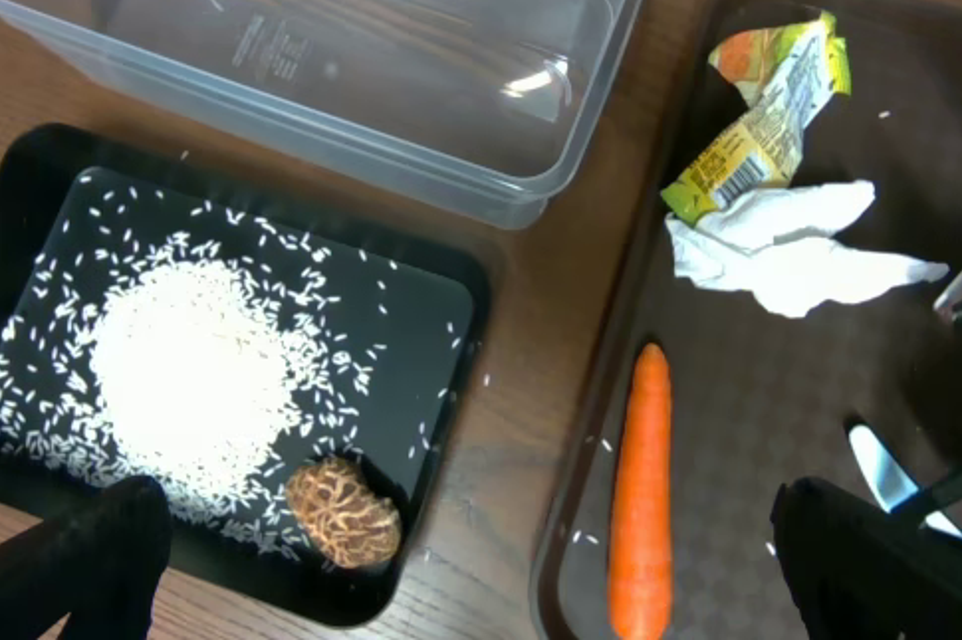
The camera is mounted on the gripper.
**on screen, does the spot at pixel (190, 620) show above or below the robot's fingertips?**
below

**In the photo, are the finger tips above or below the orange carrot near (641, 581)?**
above

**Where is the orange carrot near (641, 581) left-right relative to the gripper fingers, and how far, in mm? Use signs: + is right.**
77

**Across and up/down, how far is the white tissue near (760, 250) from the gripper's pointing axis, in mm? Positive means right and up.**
144, -56

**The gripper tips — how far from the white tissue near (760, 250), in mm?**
276

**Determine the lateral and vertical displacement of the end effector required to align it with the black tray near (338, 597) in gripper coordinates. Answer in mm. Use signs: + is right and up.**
-69, -210

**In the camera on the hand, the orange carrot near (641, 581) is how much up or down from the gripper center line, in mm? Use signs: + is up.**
-185

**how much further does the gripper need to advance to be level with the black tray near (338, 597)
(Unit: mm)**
148

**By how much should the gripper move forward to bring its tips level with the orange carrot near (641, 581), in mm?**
138

